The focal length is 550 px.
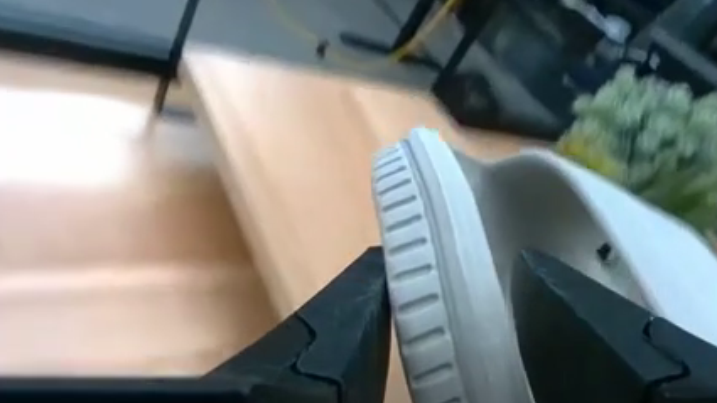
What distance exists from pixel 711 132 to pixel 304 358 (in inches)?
19.63

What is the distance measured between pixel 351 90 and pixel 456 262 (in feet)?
0.978

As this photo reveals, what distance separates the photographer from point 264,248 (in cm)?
24.0

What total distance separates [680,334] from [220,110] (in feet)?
0.849

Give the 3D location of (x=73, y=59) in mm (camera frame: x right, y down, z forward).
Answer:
(-165, -83, 323)

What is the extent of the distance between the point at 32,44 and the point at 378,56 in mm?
2910

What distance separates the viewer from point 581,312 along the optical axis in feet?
0.247

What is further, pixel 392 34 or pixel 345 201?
pixel 392 34

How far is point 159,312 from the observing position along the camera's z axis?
0.771 ft

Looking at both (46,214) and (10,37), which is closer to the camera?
(46,214)

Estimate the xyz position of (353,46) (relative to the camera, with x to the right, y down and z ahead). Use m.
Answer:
(-0.025, -0.865, 3.017)

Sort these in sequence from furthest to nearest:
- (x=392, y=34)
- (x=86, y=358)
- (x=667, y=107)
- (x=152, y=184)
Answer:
(x=392, y=34)
(x=667, y=107)
(x=152, y=184)
(x=86, y=358)

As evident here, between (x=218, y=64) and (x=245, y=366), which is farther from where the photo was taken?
(x=218, y=64)

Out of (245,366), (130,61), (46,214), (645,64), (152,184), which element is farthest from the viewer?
(645,64)

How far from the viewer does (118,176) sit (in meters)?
0.281

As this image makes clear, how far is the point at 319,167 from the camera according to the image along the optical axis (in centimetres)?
29.8

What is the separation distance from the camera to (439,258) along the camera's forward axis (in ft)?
0.302

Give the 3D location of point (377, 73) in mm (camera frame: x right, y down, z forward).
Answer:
(102, -686, 2896)

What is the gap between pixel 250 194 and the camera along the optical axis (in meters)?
0.255

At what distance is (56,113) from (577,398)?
0.981ft

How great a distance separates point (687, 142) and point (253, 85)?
0.362m

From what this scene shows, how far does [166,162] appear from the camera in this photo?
30.3 centimetres

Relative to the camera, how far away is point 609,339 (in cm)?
6.8
